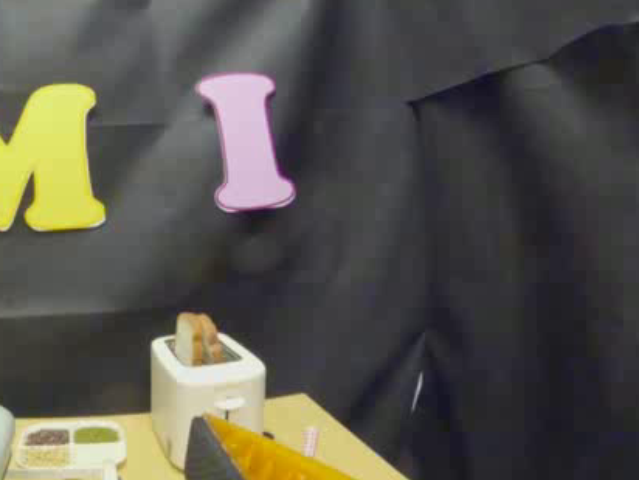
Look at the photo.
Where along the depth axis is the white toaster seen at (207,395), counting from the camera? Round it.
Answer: About 0.59m
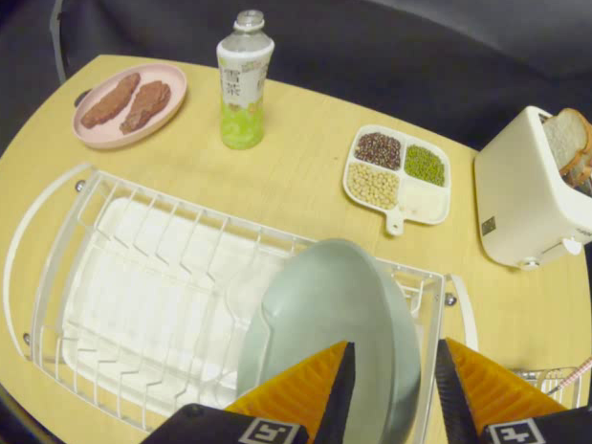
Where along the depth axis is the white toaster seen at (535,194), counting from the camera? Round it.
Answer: About 0.30m
